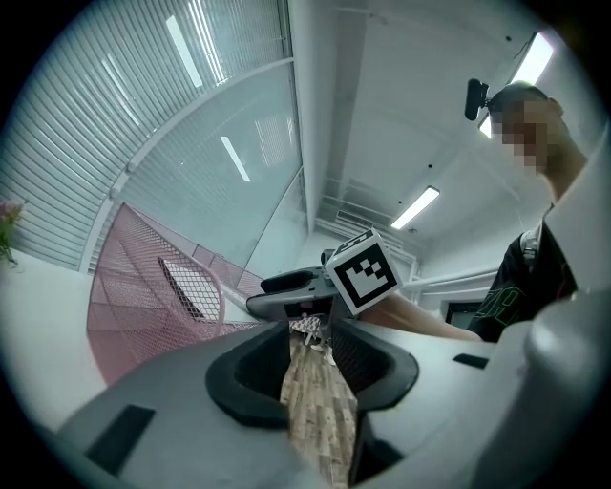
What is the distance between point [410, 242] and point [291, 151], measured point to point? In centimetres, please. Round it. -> 373 centimetres
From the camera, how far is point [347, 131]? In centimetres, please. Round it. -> 187 centimetres
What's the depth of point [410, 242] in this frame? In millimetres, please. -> 3396 millimetres
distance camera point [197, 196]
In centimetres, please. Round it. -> 57 centimetres
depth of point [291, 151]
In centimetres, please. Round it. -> 126 centimetres
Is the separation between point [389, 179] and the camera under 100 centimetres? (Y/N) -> N
